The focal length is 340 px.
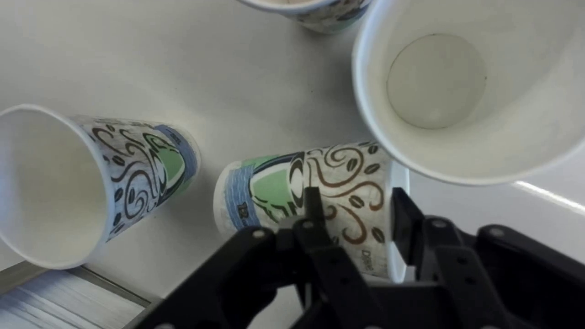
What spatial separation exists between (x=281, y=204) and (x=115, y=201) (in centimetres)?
8.7

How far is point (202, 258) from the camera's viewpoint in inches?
11.91

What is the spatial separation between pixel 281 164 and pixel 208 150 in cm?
10.1

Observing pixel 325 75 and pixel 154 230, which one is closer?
pixel 325 75

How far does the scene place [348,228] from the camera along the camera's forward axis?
16.8 cm

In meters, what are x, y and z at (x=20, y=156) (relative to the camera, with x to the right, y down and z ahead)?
(-0.165, -0.007, 0.202)

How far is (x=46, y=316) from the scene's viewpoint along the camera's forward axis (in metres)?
0.269

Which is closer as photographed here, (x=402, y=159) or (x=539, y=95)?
(x=402, y=159)

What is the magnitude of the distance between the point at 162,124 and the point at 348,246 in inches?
6.80

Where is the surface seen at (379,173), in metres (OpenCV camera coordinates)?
(0.041, 0.003, 0.163)

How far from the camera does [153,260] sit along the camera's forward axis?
31.6 cm

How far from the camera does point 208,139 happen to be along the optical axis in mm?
277

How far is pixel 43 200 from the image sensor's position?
21.7cm

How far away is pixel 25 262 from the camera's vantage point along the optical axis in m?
0.301

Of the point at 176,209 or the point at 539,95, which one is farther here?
the point at 176,209

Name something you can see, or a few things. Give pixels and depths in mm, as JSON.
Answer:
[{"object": "patterned paper cup", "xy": [274, 183], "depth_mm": 196}]

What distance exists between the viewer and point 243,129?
0.268 metres

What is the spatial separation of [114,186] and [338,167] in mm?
117
